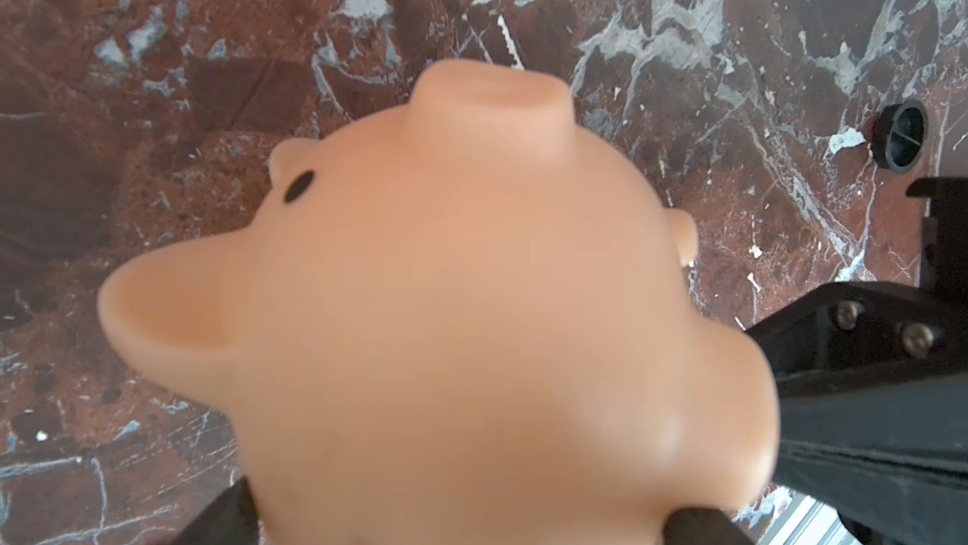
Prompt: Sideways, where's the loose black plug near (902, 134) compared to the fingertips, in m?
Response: right: 0.233 meters

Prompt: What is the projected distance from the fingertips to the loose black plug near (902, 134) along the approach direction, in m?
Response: 0.186 meters

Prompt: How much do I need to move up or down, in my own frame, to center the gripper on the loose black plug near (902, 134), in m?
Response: up: 0.017 meters

